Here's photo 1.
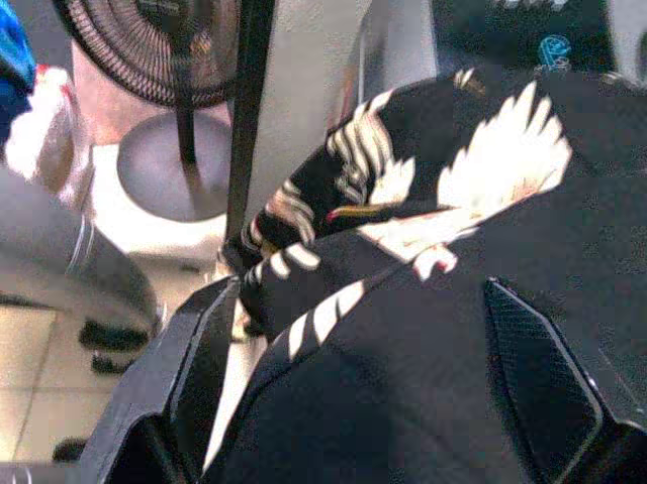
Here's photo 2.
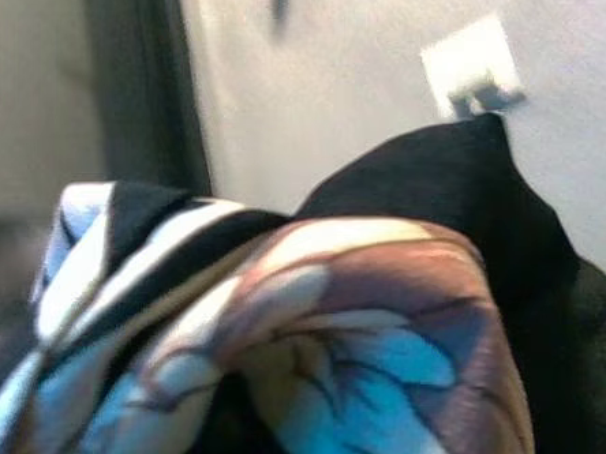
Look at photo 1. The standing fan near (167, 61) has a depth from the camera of 612 millimetres.
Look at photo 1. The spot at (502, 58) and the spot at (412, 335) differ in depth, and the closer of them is the spot at (412, 335).
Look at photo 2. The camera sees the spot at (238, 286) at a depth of 63 millimetres.
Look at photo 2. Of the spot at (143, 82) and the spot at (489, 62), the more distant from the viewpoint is the spot at (143, 82).
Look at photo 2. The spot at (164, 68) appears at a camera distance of 750 millimetres.
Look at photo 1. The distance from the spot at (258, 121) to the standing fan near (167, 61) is 224 millimetres.
